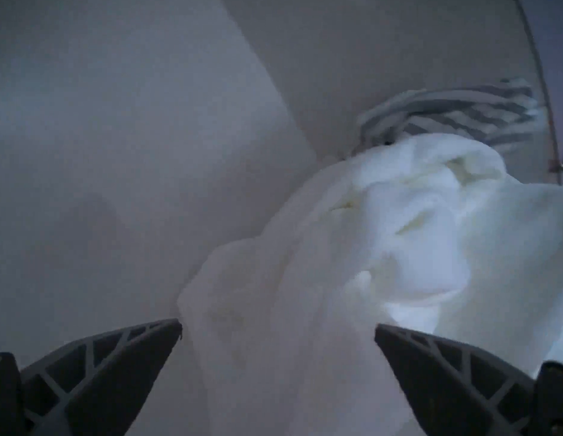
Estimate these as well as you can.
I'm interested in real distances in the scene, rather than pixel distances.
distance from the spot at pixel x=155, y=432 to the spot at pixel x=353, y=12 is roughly 28.0 inches
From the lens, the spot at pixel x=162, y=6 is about 21.1 inches away.
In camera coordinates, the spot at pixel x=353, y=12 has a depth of 19.4 inches.
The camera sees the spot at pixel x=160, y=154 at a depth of 20.7 inches.
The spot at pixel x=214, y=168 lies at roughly 23.5 inches from the camera.
